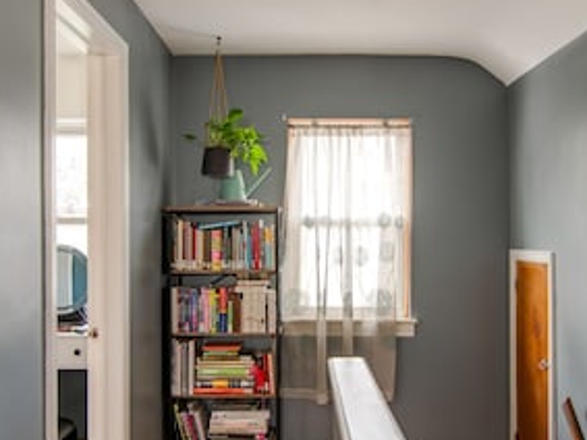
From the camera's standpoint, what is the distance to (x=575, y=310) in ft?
10.5

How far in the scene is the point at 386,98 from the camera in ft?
14.3

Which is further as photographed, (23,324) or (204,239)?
(204,239)

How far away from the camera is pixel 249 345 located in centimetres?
430

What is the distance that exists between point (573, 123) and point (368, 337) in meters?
1.73

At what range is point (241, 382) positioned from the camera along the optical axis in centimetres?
398

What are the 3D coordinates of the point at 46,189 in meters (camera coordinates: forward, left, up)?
(2.23, 0.78, 0.09)

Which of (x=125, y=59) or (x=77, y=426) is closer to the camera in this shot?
(x=125, y=59)

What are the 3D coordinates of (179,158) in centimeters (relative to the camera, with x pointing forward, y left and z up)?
(437, 70, 37)

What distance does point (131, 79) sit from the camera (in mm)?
3378

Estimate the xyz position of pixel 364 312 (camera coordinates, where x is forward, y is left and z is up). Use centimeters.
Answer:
(424, -44, -57)

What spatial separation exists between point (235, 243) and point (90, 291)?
103 cm

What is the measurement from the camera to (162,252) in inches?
159

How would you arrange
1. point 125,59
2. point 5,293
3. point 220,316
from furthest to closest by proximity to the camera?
point 220,316, point 125,59, point 5,293

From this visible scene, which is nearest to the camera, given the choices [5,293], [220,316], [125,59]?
[5,293]

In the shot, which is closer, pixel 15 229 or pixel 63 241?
pixel 15 229

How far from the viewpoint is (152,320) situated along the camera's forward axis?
377 centimetres

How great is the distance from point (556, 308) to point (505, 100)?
58.7 inches

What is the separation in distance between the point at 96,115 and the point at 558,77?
2.22 m

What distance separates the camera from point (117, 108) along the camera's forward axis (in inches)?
127

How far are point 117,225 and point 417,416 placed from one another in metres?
2.23

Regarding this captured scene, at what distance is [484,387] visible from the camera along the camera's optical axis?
423cm

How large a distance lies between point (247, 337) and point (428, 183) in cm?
145
